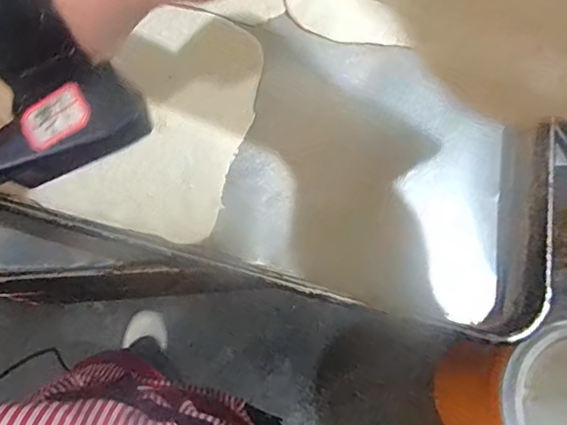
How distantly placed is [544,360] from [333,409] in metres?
0.49

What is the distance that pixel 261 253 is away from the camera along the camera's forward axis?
0.35 m

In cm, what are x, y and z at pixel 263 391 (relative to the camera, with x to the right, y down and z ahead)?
(-6.4, 42.9, 129.3)

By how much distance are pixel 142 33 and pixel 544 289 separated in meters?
0.32

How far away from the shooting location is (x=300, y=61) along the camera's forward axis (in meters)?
0.40

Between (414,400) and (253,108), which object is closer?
(253,108)

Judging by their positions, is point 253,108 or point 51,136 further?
point 253,108

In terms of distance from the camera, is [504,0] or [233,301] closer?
[504,0]

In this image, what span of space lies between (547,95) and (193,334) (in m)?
1.09

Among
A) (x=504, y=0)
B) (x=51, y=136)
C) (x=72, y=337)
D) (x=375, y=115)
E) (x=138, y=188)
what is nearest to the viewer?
(x=51, y=136)

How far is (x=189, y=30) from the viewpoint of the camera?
37.6cm

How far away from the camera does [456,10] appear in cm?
25.9

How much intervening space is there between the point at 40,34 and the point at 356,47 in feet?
0.93

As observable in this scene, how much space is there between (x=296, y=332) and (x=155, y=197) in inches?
40.22

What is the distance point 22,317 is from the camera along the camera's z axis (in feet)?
3.76

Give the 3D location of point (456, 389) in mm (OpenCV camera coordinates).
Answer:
(360, 377, 1248)

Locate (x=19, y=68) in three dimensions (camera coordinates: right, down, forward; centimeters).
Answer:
(-11.2, -6.0, 18.6)

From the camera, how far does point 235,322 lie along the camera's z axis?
129.2 cm

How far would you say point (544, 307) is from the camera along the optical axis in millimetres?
351

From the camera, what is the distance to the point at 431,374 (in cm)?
127.7

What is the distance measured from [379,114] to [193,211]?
16.6 cm

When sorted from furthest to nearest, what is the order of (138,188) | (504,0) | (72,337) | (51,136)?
(72,337) > (138,188) > (504,0) > (51,136)

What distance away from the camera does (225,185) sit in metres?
0.36
